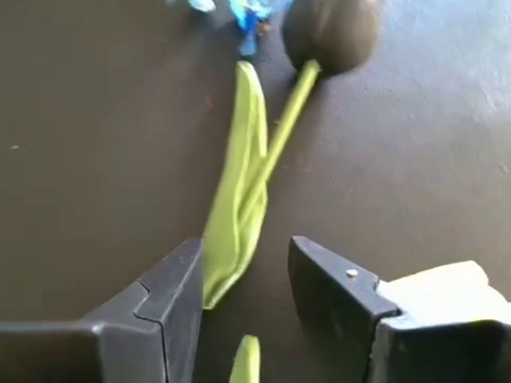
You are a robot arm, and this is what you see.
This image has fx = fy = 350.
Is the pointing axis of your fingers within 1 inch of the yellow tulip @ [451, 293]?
No.
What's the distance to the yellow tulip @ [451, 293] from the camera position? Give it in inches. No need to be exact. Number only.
5
